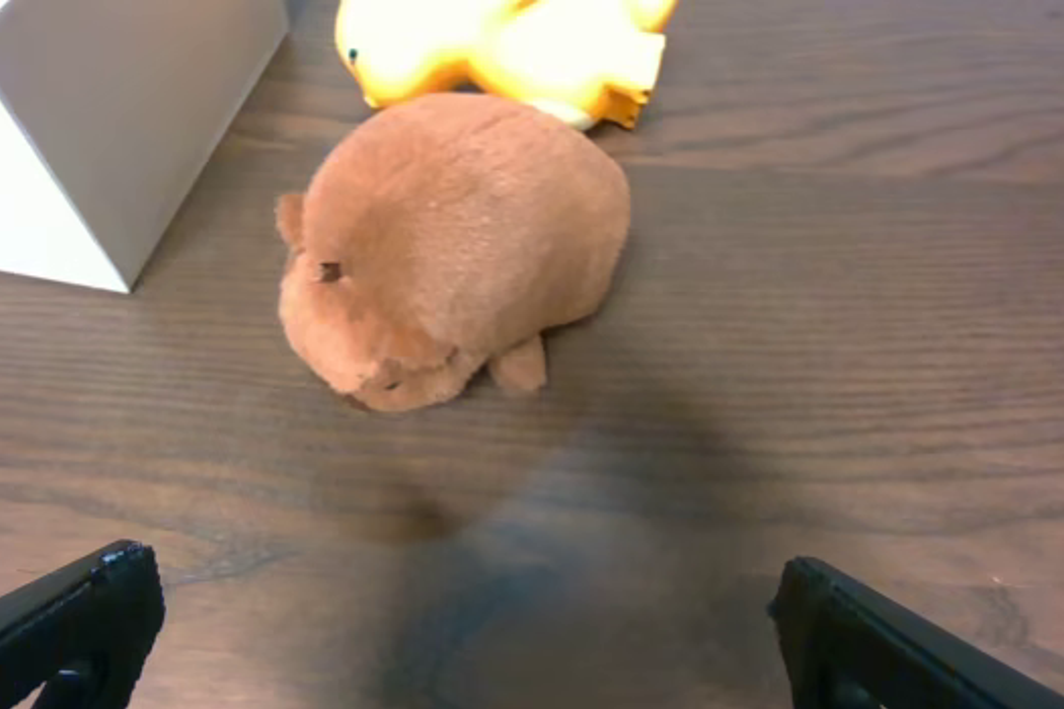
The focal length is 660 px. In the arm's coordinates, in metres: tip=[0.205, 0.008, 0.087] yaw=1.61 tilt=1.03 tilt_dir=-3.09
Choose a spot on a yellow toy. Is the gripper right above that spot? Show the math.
Yellow toy: at (560, 53)
Where the gripper would land: (466, 699)
Offset right in the picture ~ 0.036 m
Offset up in the picture ~ 0.221 m
Picture right, in the arm's axes = (cos(yaw), sin(yaw)) = (cos(1.61), sin(1.61)) = (-0.039, 0.999)
Picture up, in the arm's axes = (-sin(yaw), cos(yaw)) = (-0.999, -0.039)
Move = offset right * picture right + offset up * picture up = 0.036 * (-0.039, 0.999) + 0.221 * (-0.999, -0.039) = (-0.222, 0.027) m
New position = tip + move = (0.205, 0.008) + (-0.222, 0.027) = (-0.017, 0.035) m
Length of the move = sqrt((-0.222)**2 + 0.027**2) = 0.224 m
Lined up (within 0.02 m)? 0.224 >= 0.02, so no
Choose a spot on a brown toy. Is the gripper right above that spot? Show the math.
Brown toy: at (452, 229)
Where the gripper would land: (466, 699)
Offset right in the picture ~ -0.004 m
Offset up in the picture ~ 0.103 m
Picture right, in the arm's axes = (cos(yaw), sin(yaw)) = (cos(1.61), sin(1.61)) = (-0.039, 0.999)
Picture up, in the arm's axes = (-sin(yaw), cos(yaw)) = (-0.999, -0.039)
Move = offset right * picture right + offset up * picture up = -0.004 * (-0.039, 0.999) + 0.103 * (-0.999, -0.039) = (-0.103, -0.008) m
New position = tip + move = (0.205, 0.008) + (-0.103, -0.008) = (0.102, 0.000) m
Length of the move = sqrt((-0.103)**2 + (-0.008)**2) = 0.103 m
Lined up (within 0.02 m)? 0.103 >= 0.02, so no
